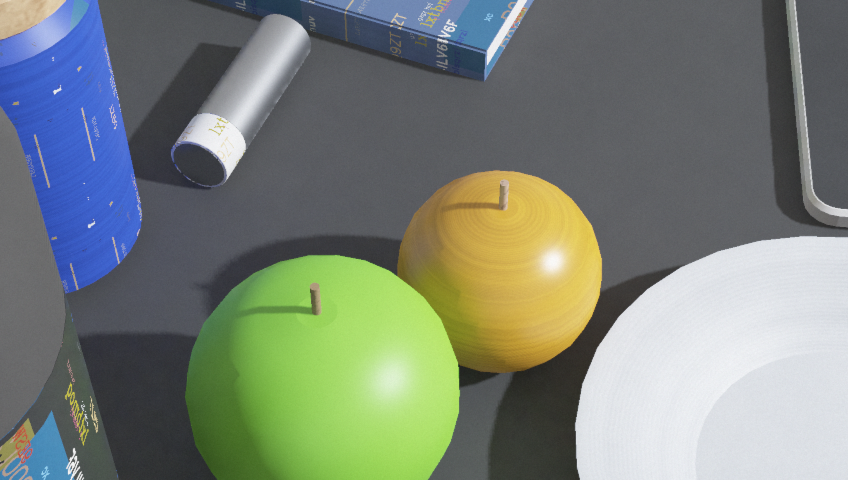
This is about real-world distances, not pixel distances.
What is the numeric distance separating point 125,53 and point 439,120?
0.12m

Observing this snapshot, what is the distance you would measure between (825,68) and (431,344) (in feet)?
0.72

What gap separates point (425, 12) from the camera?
540mm

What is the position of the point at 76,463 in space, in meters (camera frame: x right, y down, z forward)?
(-0.067, 0.043, 0.285)

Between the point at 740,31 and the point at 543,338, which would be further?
the point at 740,31

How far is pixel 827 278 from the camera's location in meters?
0.46

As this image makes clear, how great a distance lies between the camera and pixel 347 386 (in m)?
0.37

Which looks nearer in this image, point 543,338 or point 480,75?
point 543,338

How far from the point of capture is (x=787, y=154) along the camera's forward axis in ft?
1.68

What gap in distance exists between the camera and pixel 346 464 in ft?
1.22

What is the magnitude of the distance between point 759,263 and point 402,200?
0.395 ft

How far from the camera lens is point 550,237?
416 mm

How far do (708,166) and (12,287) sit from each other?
315 mm

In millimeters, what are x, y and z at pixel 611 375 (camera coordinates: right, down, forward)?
(55, 40, 429)

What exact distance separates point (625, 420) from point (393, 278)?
0.08 m

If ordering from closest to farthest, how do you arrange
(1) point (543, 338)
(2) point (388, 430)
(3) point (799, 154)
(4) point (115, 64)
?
(2) point (388, 430)
(1) point (543, 338)
(3) point (799, 154)
(4) point (115, 64)

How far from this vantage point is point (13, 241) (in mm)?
240

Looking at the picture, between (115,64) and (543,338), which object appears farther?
(115,64)

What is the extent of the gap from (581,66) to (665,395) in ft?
0.51

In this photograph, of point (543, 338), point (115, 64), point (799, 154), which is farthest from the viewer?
point (115, 64)

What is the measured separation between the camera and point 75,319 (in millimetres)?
464

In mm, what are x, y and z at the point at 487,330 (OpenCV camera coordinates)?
(18, 26, 415)

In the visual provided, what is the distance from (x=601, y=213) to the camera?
49.4 centimetres
